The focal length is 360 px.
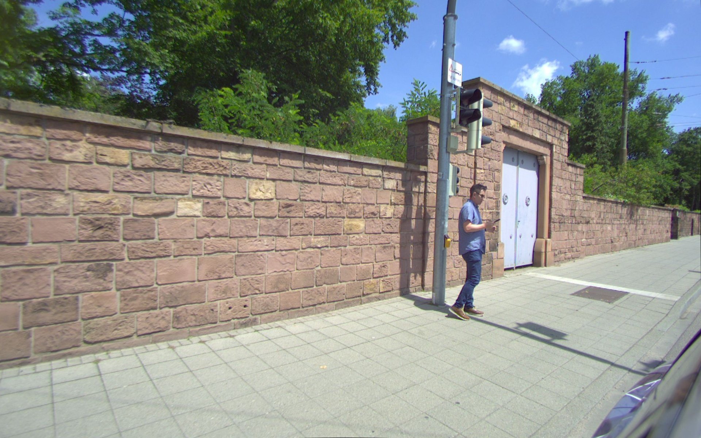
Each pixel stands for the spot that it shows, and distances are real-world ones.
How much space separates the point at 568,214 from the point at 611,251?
463 cm

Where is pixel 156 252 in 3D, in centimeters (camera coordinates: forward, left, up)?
(357, 187, -35)

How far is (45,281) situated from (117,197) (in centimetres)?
85

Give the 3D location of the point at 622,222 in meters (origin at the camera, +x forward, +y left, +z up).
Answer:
(14.29, -10.90, -0.29)

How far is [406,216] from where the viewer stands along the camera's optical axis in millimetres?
5980

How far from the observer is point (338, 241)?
504cm

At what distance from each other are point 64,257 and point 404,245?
442cm

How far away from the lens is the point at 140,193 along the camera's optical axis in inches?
137

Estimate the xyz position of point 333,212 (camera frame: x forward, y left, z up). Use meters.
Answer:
(4.97, 0.17, 0.03)

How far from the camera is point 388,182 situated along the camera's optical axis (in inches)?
222

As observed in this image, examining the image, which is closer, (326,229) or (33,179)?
(33,179)

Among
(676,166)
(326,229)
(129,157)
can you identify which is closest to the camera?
(129,157)

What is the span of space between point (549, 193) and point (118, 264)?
32.3ft

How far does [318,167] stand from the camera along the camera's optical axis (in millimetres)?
4819

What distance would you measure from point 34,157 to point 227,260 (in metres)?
1.88

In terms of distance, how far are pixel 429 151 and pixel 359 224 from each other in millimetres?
1957

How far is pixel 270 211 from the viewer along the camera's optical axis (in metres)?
4.37

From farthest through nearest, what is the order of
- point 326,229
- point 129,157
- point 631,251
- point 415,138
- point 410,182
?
1. point 631,251
2. point 415,138
3. point 410,182
4. point 326,229
5. point 129,157

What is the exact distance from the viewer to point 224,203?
13.1 feet

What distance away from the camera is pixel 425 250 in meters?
6.27

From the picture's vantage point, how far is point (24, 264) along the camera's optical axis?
292 cm

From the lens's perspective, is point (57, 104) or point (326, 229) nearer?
point (57, 104)
